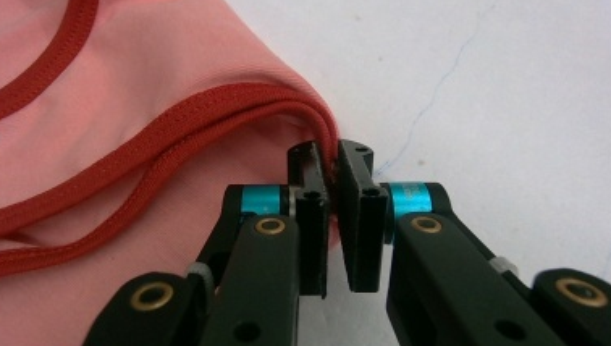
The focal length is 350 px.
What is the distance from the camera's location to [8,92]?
4.95 inches

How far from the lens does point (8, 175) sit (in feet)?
0.38

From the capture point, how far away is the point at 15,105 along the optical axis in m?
0.12

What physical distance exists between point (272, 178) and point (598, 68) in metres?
0.14

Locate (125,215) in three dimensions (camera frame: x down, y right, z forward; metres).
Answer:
(0.013, -0.055, 0.105)

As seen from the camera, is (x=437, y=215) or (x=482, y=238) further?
(x=482, y=238)

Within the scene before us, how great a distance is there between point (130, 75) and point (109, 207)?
0.157 feet

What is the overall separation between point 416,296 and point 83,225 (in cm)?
10.1

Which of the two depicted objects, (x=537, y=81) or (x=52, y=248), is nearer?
(x=52, y=248)

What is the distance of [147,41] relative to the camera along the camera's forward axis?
11.8 centimetres

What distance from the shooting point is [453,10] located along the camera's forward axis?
0.15 metres

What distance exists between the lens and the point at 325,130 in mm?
100

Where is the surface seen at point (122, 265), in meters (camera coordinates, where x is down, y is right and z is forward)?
(0.027, -0.054, 0.100)

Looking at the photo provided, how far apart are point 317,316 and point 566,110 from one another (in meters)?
0.12

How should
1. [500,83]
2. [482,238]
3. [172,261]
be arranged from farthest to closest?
[500,83], [482,238], [172,261]

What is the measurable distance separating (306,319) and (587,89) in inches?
5.33

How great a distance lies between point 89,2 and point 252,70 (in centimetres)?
8.2

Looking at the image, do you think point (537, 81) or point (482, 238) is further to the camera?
point (537, 81)

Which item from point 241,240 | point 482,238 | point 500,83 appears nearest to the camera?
point 241,240

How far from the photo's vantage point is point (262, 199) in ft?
0.28

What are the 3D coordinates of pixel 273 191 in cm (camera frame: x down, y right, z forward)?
(0.5, -0.8, 8.8)

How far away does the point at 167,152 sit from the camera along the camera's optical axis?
0.10 meters

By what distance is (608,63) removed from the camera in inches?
5.61
